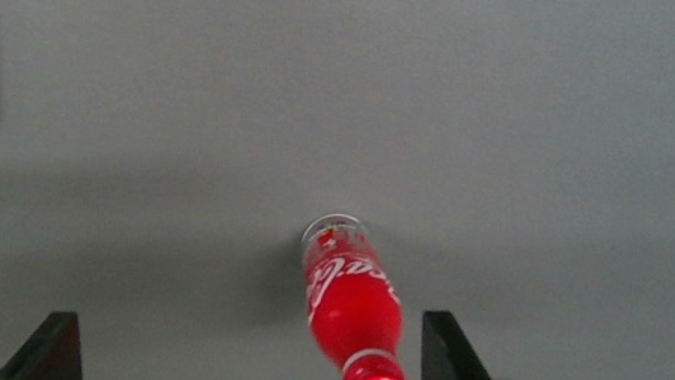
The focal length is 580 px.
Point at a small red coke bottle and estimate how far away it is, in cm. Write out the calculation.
Pixel: (353, 302)
Endpoints: (311, 327), (401, 318)
Size in pixels = √((401 − 311)² + (327 − 318)²) = 90 px
Actual size ≈ 4.7 cm
Distance from the camera = focal length × actual size ÷ size in pixels = 580 × 4.7 ÷ 90 = 30.3 cm
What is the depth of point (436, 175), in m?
0.422
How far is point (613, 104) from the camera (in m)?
0.416
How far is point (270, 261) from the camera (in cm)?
43.0
